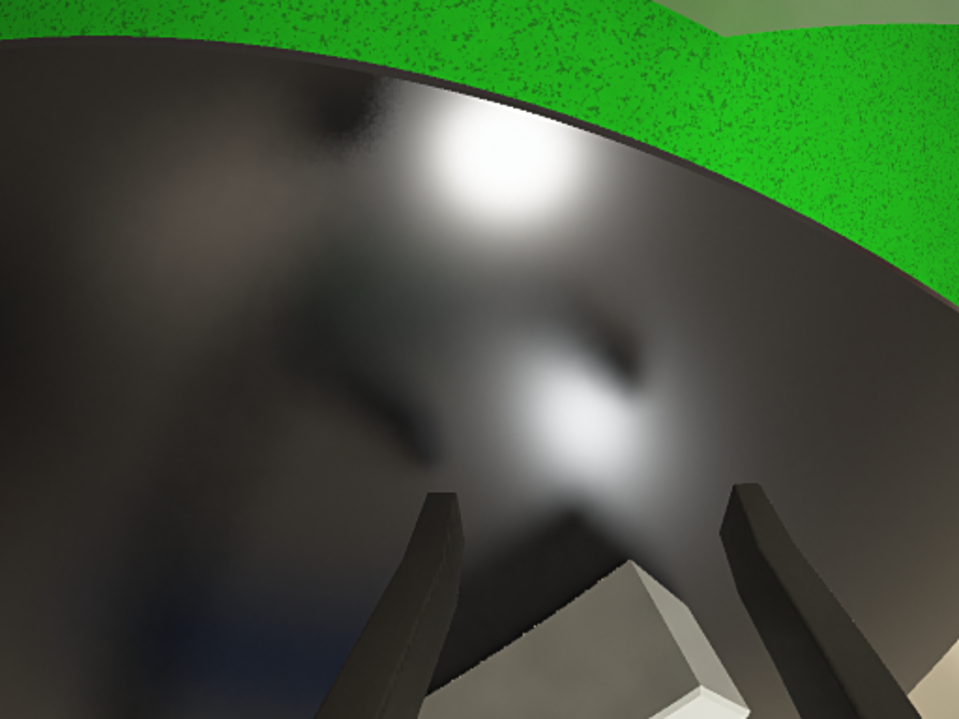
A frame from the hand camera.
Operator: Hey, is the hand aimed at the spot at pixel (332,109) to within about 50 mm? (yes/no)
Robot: No
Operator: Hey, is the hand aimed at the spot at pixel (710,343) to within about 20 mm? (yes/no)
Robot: No
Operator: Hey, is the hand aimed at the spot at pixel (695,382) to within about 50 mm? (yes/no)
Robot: Yes
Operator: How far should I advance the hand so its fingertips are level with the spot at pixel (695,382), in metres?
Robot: About 0.03 m
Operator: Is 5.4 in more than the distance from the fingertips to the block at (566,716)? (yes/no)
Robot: Yes
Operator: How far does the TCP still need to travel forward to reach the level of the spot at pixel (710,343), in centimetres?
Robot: About 3 cm
